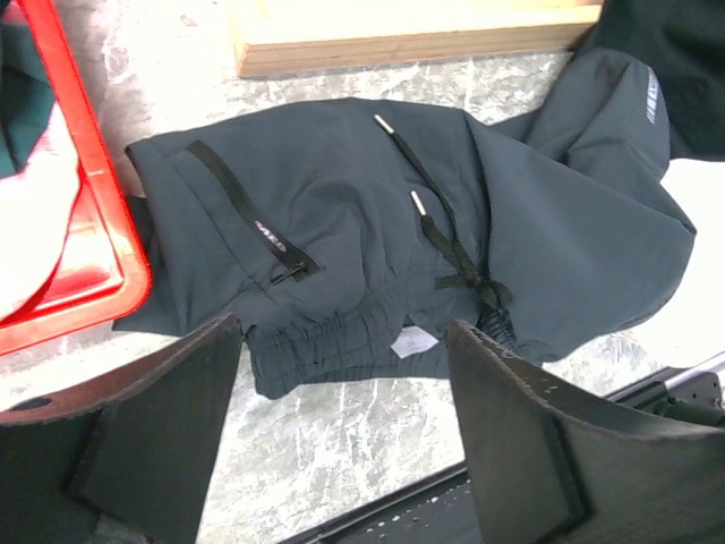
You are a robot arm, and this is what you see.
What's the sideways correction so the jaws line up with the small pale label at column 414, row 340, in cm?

Measured left/right from the fingertips, the small pale label at column 414, row 340 sits 4.5 centimetres right.

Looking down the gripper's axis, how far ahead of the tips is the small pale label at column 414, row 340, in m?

The remaining forward travel before the fingers are even with the small pale label at column 414, row 340 is 0.095 metres.

